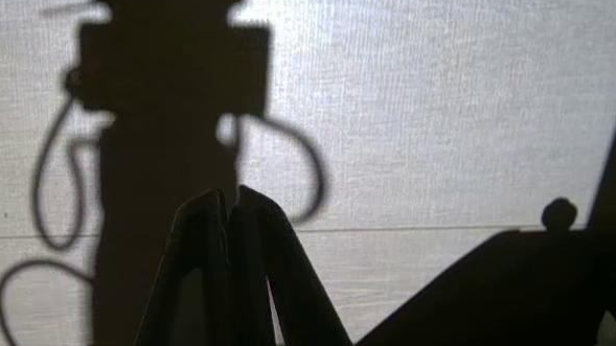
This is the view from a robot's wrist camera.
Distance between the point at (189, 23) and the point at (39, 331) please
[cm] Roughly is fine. Approximately 26 cm.
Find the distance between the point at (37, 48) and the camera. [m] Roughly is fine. It's 0.45 m away.
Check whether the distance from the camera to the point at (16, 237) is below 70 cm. yes
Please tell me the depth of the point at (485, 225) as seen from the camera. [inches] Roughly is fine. It's 21 in away.
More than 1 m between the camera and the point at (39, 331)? no
